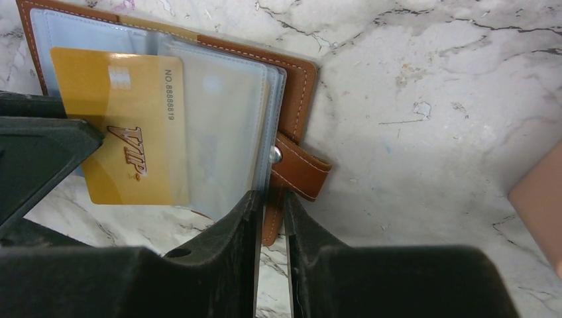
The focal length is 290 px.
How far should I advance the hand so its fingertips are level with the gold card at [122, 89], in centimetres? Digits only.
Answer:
2.9
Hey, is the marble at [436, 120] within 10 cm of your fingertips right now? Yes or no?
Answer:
Yes
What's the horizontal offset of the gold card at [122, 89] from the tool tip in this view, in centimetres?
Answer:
left by 6.9
